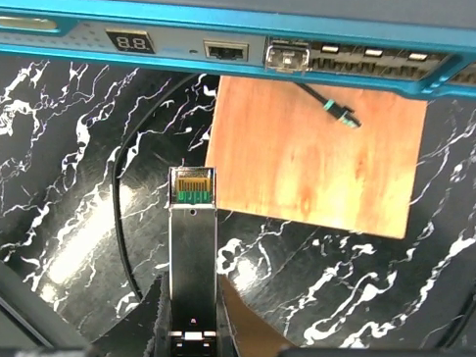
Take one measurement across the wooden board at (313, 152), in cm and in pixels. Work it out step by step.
Actual size ≈ 21.9 cm
Opposite edges: (211, 135), (414, 169)
Size in pixels = √((414 - 211)² + (169 - 135)²) = 206 px
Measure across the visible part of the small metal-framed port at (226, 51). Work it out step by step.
Actual size ≈ 1.6 cm
Opposite edges: (205, 49), (248, 53)
Size in pixels = √((248 - 205)² + (53 - 49)²) = 43 px
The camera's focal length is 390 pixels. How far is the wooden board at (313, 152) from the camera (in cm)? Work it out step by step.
Distance from the camera = focal length · actual size / size in pixels = 390 · 21.9 / 206 = 41.5 cm
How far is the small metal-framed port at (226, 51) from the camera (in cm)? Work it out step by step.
Distance from the camera = focal length · actual size / size in pixels = 390 · 1.6 / 43 = 14.5 cm
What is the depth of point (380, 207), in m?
0.41
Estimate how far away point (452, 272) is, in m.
0.41
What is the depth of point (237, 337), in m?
0.09
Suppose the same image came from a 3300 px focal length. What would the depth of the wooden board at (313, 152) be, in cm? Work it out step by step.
Distance from the camera = focal length · actual size / size in pixels = 3300 · 21.9 / 206 = 350.8 cm
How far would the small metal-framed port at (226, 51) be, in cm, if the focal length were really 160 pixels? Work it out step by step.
Distance from the camera = focal length · actual size / size in pixels = 160 · 1.6 / 43 = 6.0 cm
